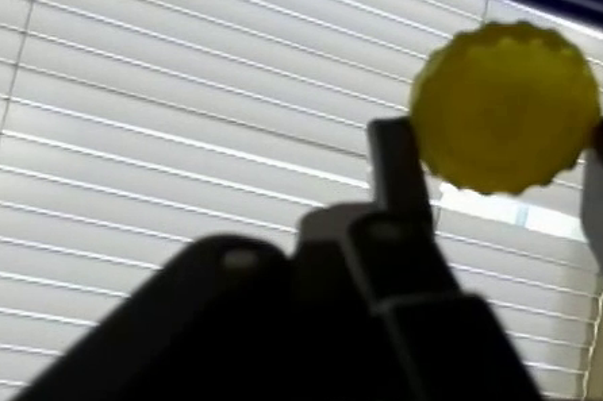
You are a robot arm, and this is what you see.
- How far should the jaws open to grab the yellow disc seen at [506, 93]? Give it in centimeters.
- 3.0cm
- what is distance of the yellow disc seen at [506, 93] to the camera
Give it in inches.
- 6.3in
